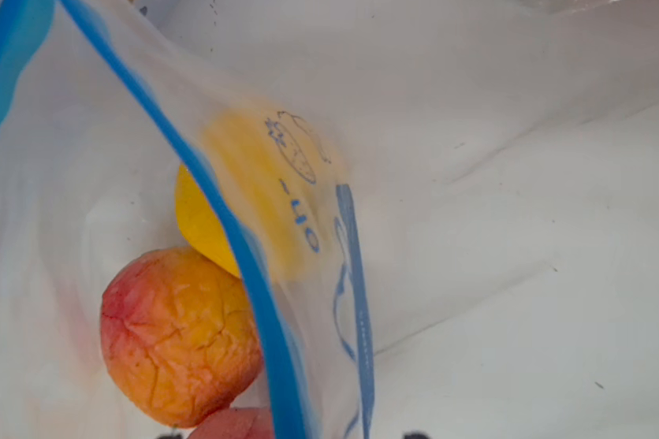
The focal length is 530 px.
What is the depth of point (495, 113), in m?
0.23
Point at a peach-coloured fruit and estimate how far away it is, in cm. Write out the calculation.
Location: (181, 349)
Edge pixels: (133, 261), (224, 407)
Span in the image = √((224 - 133)² + (407 - 261)²) = 172 px
Real span ≈ 5.6 cm
Depth = focal length × real span / span in the image = 530 × 5.6 / 172 = 17.3 cm
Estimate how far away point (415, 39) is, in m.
0.24
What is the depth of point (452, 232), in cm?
23.2
